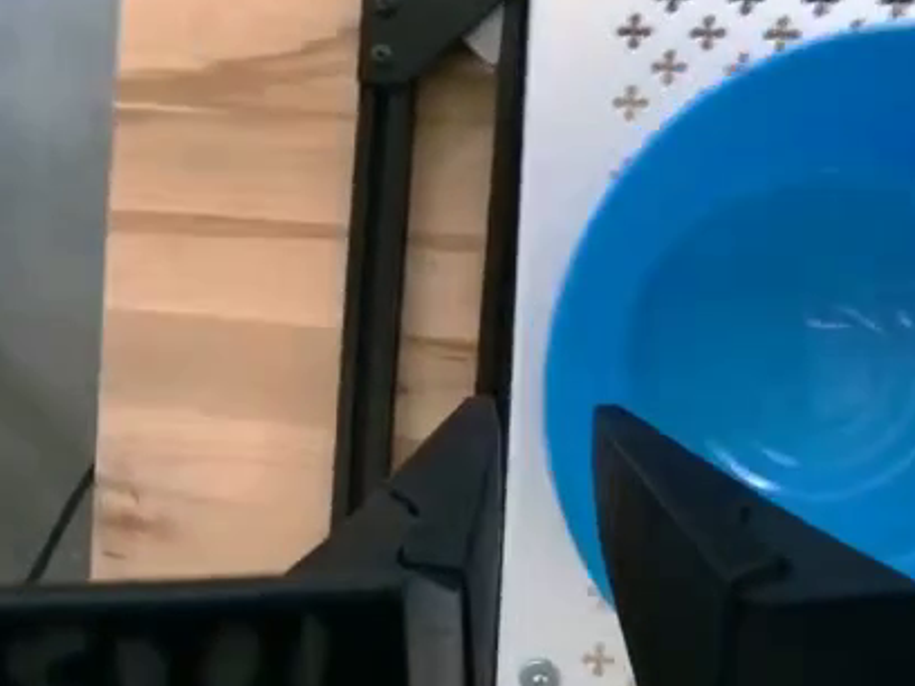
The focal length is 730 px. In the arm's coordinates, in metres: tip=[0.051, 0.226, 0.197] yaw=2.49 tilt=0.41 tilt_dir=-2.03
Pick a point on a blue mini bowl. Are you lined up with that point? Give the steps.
Blue mini bowl: at (862, 323)
Spot straight below the gripper: (552, 404)
Error right in the image ~ 0.068 m
Error up in the image ~ 0.018 m
Image right, in the arm's axes = (cos(yaw), sin(yaw)) = (cos(2.49), sin(2.49)) = (-0.795, 0.606)
Image up, in the arm's axes = (-sin(yaw), cos(yaw)) = (-0.606, -0.795)
Move = error right * image right + error up * image up = 0.068 * (-0.795, 0.606) + 0.018 * (-0.606, -0.795) = (-0.065, 0.027) m
New position = tip + move = (0.051, 0.226) + (-0.065, 0.027) = (-0.014, 0.253) m
Distance to move = sqrt((-0.065)**2 + 0.027**2) = 0.070 m
Lined up (within 0.02 m)? 0.070 >= 0.02, so no
